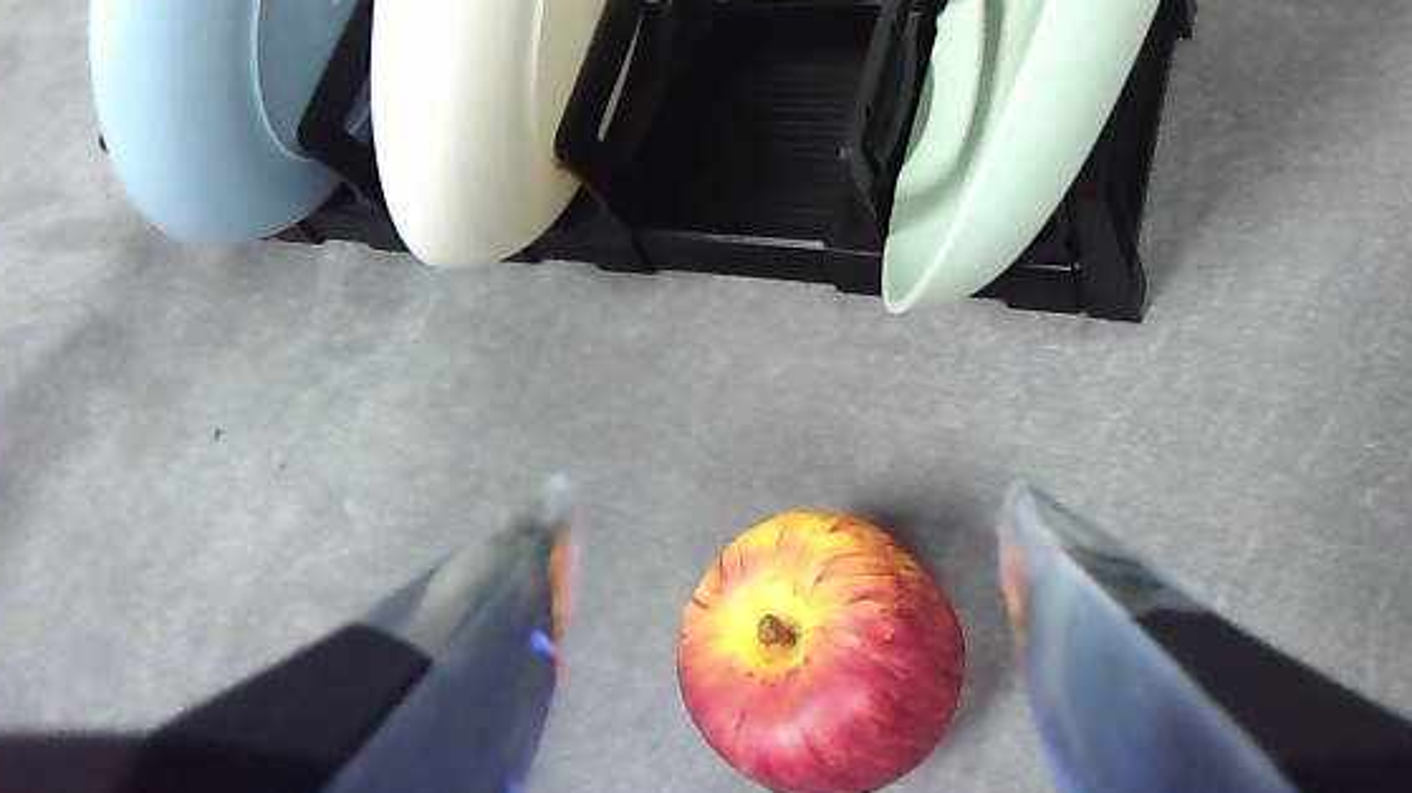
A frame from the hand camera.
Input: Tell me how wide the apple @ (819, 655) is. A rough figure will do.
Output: 0.07 m
